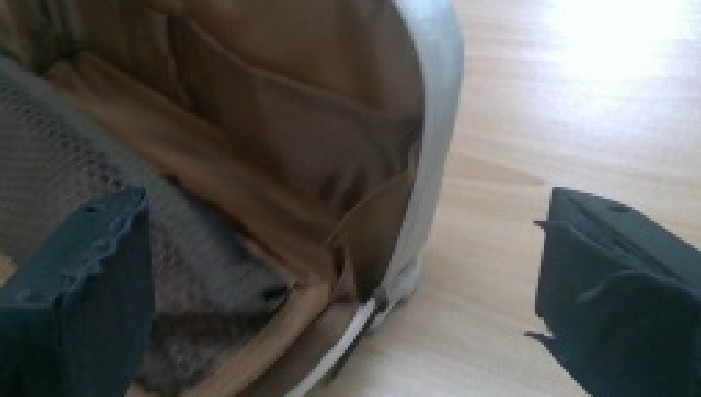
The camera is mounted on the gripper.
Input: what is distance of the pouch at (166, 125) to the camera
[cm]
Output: About 25.7 cm.
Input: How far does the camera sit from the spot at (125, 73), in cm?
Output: About 26.7 cm.
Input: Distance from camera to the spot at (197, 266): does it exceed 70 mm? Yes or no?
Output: Yes.
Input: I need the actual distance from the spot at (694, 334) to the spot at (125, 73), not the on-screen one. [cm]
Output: About 25.3 cm.
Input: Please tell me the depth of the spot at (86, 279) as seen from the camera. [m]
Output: About 0.070 m.
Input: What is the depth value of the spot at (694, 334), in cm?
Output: About 7.1 cm.
